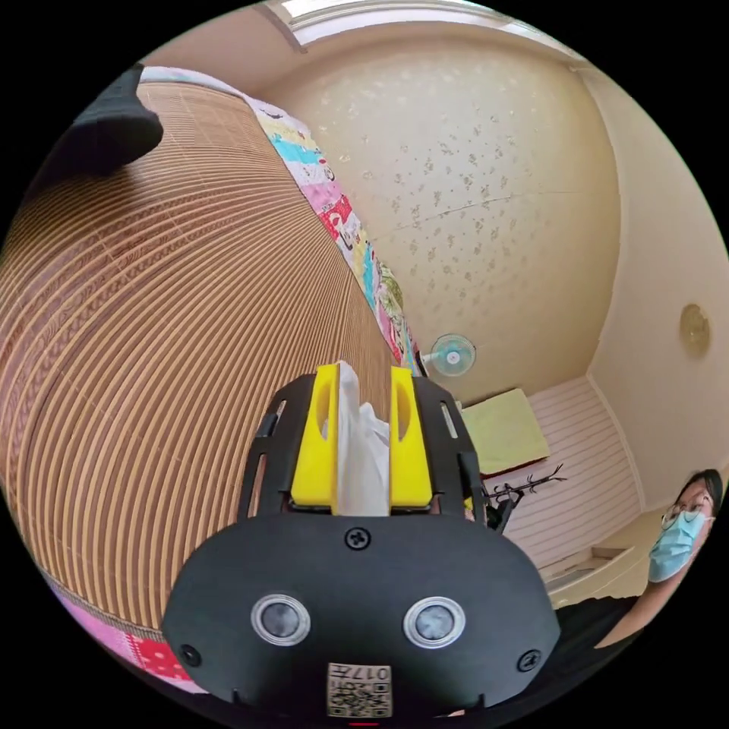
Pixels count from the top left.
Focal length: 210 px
Find the depth of the surface at (206,373).
A) 0.23 meters
B) 0.12 meters
C) 0.33 meters
D) 0.17 meters
A)

What depth would a depth sensor at the camera report for the surface at (485,316)?
A) 5.86 meters
B) 1.34 meters
C) 2.19 meters
D) 3.58 meters
C)

What's the straight distance from the surface at (235,214) over to the surface at (460,279)?
A) 4.20 meters
B) 8.61 meters
C) 2.05 meters
D) 17.65 meters
C)

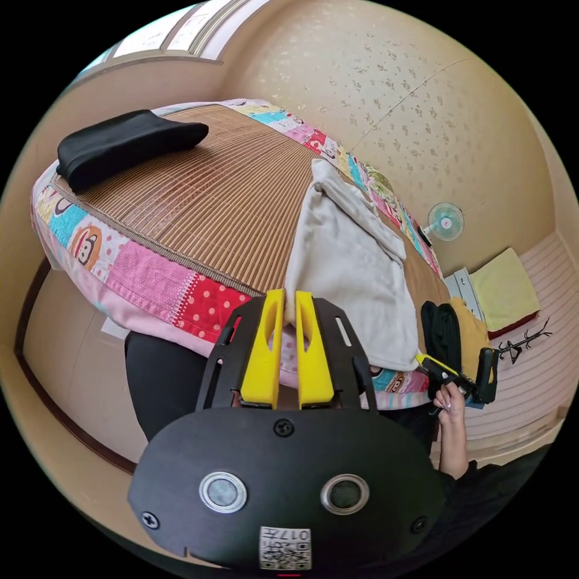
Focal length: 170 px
Find the depth of the surface at (411,380).
A) 1.00 meters
B) 0.55 meters
B)

What depth would a depth sensor at the camera report for the surface at (335,151)?
A) 1.20 meters
B) 4.20 meters
C) 2.25 meters
A)

What's the straight distance from the surface at (225,260) over to the surface at (411,380)?
A) 0.78 meters
B) 1.39 meters
A)

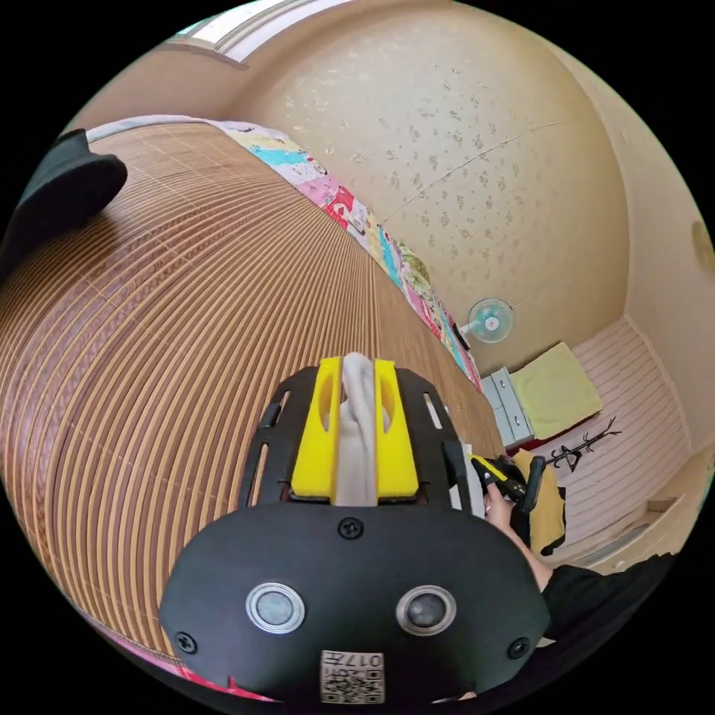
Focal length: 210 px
Find the depth of the surface at (295,363).
A) 0.95 meters
B) 0.32 meters
C) 0.19 meters
D) 0.56 meters
B)

What depth would a depth sensor at the camera report for the surface at (471,307)?
A) 0.55 meters
B) 1.08 meters
C) 2.13 meters
C)

What's the straight distance from the surface at (295,363) over to the surface at (347,190)?
A) 1.69 meters
B) 6.14 meters
C) 3.22 meters
A)

